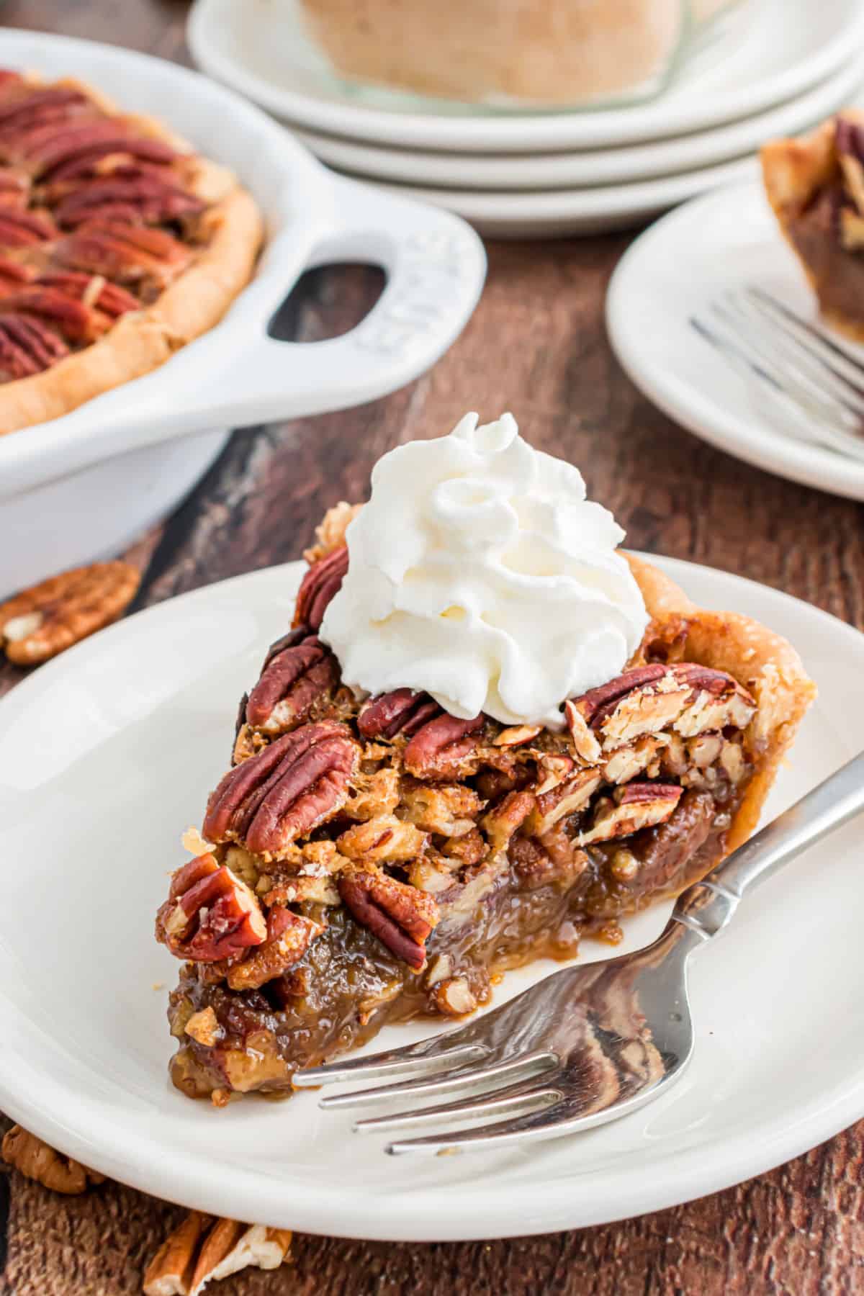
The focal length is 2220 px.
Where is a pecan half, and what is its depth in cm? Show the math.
Position in the image: (662, 703)
Endpoints: (567, 713), (749, 695)
Size in the image = sqrt((749 - 567)**2 + (713 - 695)**2) = 183 px
True size ~ 2.9 cm
Depth = focal length * true size / size in the image = 2220 * 2.9 / 183 = 35.2 cm
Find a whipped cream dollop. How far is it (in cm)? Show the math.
Position in the image: (483, 579)
Endpoints: (351, 523), (633, 647)
Size in the image = sqrt((633 - 351)**2 + (647 - 523)**2) = 308 px
True size ~ 4.8 cm
Depth = focal length * true size / size in the image = 2220 * 4.8 / 308 = 34.6 cm
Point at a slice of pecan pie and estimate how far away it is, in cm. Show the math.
Position in the image: (452, 832)
Endpoints: (178, 957), (799, 667)
Size in the image = sqrt((799 - 178)**2 + (957 - 667)**2) = 685 px
True size ~ 10.6 cm
Depth = focal length * true size / size in the image = 2220 * 10.6 / 685 = 34.4 cm
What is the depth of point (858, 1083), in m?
0.309
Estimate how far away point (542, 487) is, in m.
0.356
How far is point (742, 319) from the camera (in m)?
0.499
